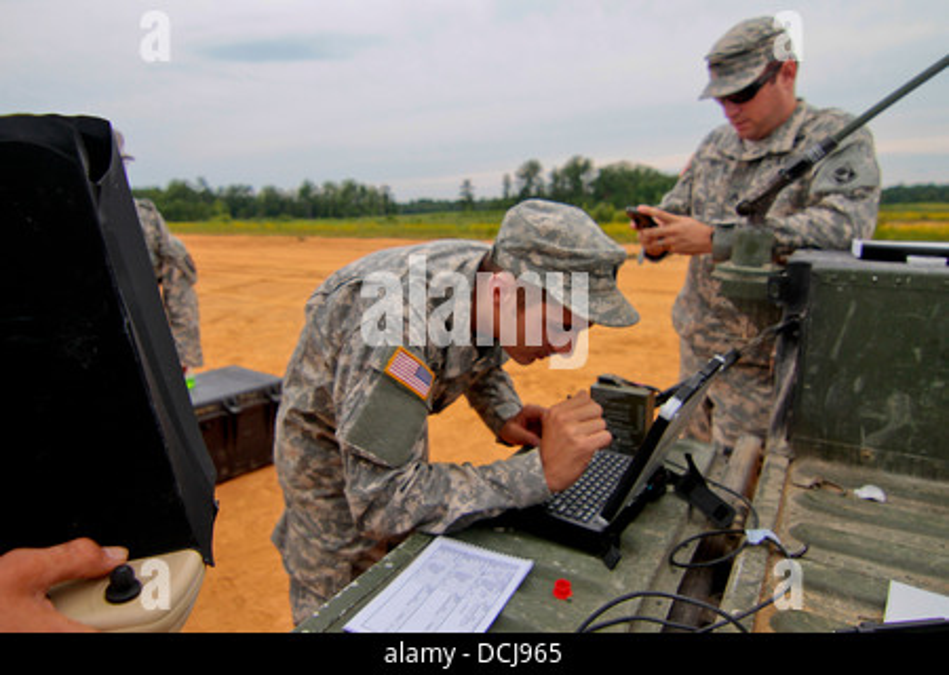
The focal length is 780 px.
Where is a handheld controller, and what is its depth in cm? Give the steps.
Position in the image: (136, 595)
Opposite edges: (57, 608), (203, 579)
Span in pixels = √((203 − 57)² + (608 − 579)²) = 149 px
True span ≈ 12.3 cm
Distance from the camera = focal length × true span ÷ span in pixels = 780 × 12.3 ÷ 149 = 64.4 cm
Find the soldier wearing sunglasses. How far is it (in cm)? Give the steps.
Position in the image: (791, 216)
Opposite edges: (715, 444), (783, 30)
Span in pixels = √((783 − 715)² + (444 − 30)²) = 420 px
True span ≈ 107.2 cm
Distance from the camera = focal length × true span ÷ span in pixels = 780 × 107.2 ÷ 420 = 199.1 cm
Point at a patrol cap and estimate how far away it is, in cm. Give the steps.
Position in the image: (566, 256)
Opposite edges: (507, 214), (637, 315)
Span in pixels = √((637 − 507)² + (315 − 214)²) = 165 px
True span ≈ 25.5 cm
Distance from the camera = focal length × true span ÷ span in pixels = 780 × 25.5 ÷ 165 = 120.5 cm
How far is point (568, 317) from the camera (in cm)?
122.1
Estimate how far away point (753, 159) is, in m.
2.043
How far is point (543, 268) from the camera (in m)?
1.207
